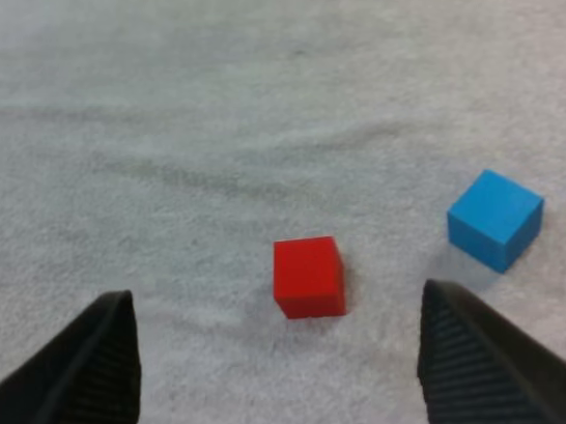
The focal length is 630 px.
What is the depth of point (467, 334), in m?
0.10
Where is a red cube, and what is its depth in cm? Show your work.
Position in the image: (309, 270)
Opposite edges: (305, 239), (311, 316)
Size in the image = √((311 - 305)² + (316 - 239)²) = 77 px
Actual size ≈ 5.1 cm
Distance = focal length · actual size / size in the image = 630 · 5.1 / 77 = 41.7 cm
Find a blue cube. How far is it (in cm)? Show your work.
Position in the image: (496, 218)
Opposite edges: (471, 256), (518, 184)
Size in the image = √((518 - 471)² + (256 - 184)²) = 86 px
Actual size ≈ 5.3 cm
Distance = focal length · actual size / size in the image = 630 · 5.3 / 86 = 38.8 cm
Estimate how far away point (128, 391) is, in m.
0.11
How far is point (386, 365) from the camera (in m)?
0.39
